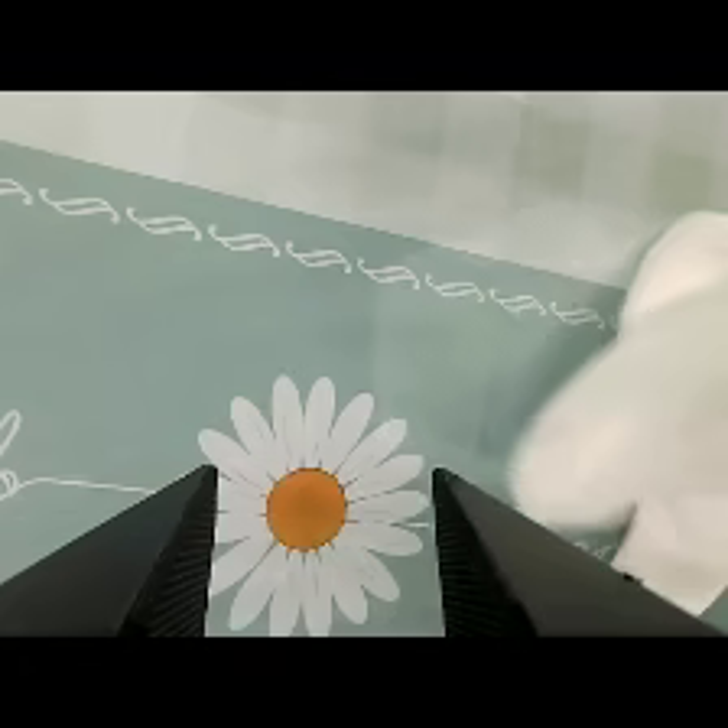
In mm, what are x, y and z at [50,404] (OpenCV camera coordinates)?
(-119, 12, 322)

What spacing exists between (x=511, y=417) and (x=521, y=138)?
0.138 metres

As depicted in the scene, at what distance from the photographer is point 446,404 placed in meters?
0.377

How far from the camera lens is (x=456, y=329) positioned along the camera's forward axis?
0.378 meters

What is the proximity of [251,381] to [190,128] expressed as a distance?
113 mm

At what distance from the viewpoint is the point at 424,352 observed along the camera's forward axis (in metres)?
0.373

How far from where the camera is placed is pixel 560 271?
0.394 m

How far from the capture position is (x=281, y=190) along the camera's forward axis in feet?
1.147

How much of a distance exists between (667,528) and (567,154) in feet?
0.672

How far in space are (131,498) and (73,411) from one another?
45 mm

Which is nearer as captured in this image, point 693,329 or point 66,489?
point 66,489

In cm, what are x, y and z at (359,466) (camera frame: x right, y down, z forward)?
(0.9, 4.2, 36.4)

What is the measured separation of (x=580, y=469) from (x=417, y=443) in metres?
0.092

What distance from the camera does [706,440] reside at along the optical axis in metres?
0.426

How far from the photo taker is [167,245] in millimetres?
335

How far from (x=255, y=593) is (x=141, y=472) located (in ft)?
0.245

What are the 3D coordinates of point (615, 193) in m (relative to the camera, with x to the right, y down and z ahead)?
(0.143, -0.095, 0.403)

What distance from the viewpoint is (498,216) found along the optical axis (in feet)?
1.255

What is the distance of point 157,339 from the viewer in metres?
0.334
